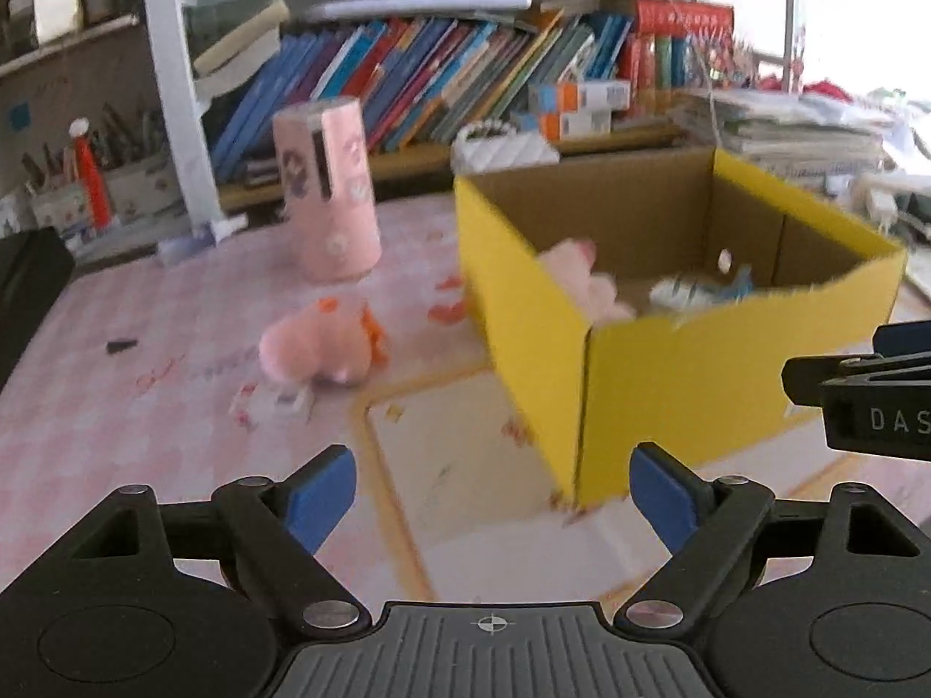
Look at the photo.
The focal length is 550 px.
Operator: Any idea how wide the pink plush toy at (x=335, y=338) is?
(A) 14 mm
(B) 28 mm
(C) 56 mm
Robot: C
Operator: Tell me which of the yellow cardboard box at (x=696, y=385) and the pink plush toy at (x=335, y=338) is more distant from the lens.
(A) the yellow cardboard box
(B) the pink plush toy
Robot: B
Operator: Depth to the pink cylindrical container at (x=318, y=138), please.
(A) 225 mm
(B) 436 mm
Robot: B
